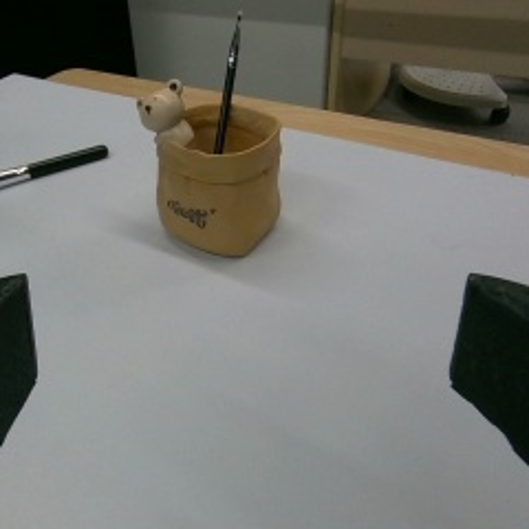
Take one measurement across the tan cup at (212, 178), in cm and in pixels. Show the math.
Real size ~ 7.3 cm
Opposite edges: (160, 177), (276, 181)
Size in the image = sqrt((276 - 160)**2 + (181 - 177)**2) = 116 px
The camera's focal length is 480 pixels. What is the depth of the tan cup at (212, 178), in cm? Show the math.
Depth = focal length * real size / size in the image = 480 * 7.3 / 116 = 30.2 cm
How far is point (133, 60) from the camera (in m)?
1.75
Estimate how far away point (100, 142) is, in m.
0.47
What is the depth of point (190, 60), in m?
1.66
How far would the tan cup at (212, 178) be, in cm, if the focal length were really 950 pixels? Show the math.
Depth = focal length * real size / size in the image = 950 * 7.3 / 116 = 59.8 cm
